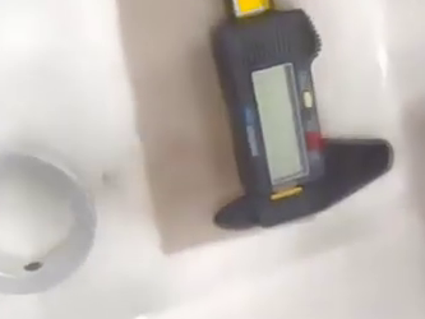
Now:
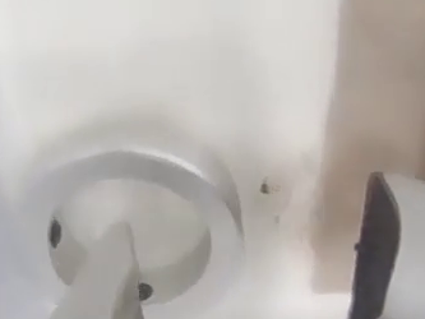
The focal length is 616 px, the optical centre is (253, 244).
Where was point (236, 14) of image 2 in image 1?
[57, 63]
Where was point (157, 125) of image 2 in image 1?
[21, 143]
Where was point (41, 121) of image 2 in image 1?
out of view
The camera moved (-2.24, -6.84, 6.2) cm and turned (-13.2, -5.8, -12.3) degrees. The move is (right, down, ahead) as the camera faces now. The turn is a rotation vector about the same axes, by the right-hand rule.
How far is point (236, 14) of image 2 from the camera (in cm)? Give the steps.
Same point in image 1: (57, 63)
Lens distortion: small
Corrected for the turn = (57, 63) rotated by (13.2, 5.8, 12.3) degrees = (168, -134)
Disparity in y = -134 - 14 = -148 px
Pixels from centre = -134 - 244 = -378 px
Depth = (focal length * move down - pixels from centre * move ahead) / disparity = (616 * (-6.84) - (-378) * 6.2) / (-148) = (-4213.44 - (-2343.6)) / (-148) = -1869.84 / (-148) = 12.6 cm
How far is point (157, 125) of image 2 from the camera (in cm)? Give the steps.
Same point in image 1: (21, 143)
Lens distortion: small
Corrected for the turn = (21, 143) rotated by (13.2, 5.8, 12.3) degrees = (118, -49)
Disparity in y = -49 - 125 = -174 px
Pixels from centre = -49 - 244 = -293 px
Depth = (focal length * move down - pixels from centre * move ahead) / disparity = (616 * (-6.84) - (-293) * 6.2) / (-174) = (-4213.44 - (-1816.6)) / (-174) = -2396.84 / (-174) = 13.8 cm
